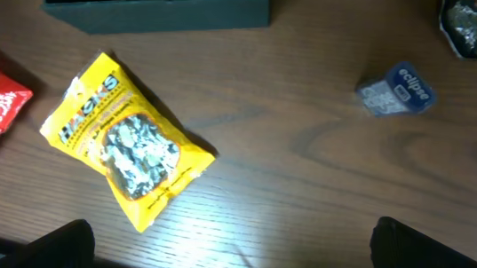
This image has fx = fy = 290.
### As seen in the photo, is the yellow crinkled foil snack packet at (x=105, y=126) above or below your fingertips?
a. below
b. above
b.

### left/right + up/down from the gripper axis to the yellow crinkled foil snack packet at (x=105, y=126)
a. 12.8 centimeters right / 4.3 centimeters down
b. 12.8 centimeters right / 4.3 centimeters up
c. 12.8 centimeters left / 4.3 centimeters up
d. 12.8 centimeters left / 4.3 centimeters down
d.

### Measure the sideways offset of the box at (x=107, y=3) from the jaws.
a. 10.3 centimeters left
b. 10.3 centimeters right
a.

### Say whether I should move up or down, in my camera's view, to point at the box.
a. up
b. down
a.

